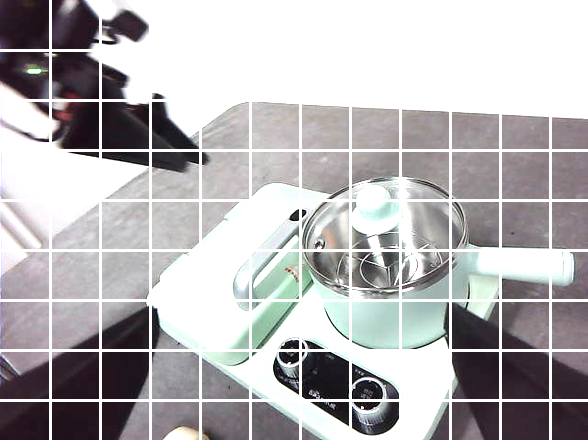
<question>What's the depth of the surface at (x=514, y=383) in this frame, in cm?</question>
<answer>Somewhere near 8.8 cm.</answer>
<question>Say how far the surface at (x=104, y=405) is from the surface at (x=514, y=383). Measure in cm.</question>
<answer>Straight line: 9.1 cm.</answer>
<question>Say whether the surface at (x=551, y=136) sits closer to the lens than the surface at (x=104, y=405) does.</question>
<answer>No</answer>
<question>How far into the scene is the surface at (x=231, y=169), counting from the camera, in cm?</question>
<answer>The depth is 86.5 cm.</answer>
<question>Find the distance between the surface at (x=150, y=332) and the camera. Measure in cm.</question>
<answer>Around 11.7 cm.</answer>
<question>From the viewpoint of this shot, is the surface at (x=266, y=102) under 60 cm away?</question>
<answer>No</answer>
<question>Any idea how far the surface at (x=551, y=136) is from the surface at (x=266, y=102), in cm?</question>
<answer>Just about 67.3 cm.</answer>
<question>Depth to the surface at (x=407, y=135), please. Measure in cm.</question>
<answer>77.8 cm.</answer>
